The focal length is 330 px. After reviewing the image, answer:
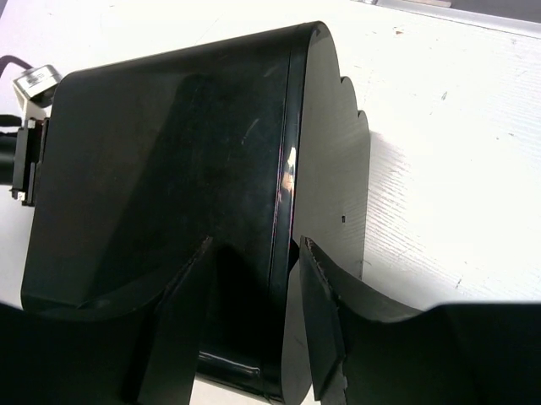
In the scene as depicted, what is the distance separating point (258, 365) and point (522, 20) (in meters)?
0.346

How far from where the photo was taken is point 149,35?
46.8 centimetres

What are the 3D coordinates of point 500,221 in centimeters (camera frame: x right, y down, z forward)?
(18.4, 1.1, 26.3)

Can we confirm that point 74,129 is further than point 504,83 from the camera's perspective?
No

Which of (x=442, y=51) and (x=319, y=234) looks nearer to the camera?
(x=319, y=234)

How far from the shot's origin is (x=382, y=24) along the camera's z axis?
12.85 inches

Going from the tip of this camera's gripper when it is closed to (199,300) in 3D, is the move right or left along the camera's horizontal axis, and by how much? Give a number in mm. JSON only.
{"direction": "left", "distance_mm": 19}

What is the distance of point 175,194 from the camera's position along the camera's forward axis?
6.75 inches

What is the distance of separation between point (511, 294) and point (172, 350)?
272mm

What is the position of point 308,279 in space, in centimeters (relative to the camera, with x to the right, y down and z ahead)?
(1.3, 2.4, 11.1)

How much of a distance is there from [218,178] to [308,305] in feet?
0.258

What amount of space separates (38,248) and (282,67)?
19.2cm

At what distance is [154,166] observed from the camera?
0.181 meters

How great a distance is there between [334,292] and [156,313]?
44mm

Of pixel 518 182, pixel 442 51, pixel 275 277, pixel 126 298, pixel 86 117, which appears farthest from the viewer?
pixel 442 51

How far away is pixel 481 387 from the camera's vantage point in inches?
1.13

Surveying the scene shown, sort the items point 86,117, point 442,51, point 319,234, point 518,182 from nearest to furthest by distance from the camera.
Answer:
point 319,234 → point 86,117 → point 518,182 → point 442,51

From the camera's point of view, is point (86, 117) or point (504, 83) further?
point (504, 83)

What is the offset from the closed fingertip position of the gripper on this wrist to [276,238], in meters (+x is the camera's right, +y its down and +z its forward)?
(0.009, -0.003, -0.005)

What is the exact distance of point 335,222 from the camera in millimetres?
205

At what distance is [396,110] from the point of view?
31.0 centimetres

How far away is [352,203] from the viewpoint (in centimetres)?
25.1

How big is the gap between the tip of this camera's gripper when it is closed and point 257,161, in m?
0.038

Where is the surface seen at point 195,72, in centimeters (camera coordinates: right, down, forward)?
(-4.1, -7.4, 17.9)

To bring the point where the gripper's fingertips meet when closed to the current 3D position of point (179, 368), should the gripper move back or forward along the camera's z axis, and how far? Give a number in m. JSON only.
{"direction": "back", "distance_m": 0.056}

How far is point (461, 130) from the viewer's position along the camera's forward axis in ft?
0.933

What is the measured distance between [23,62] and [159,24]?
334mm
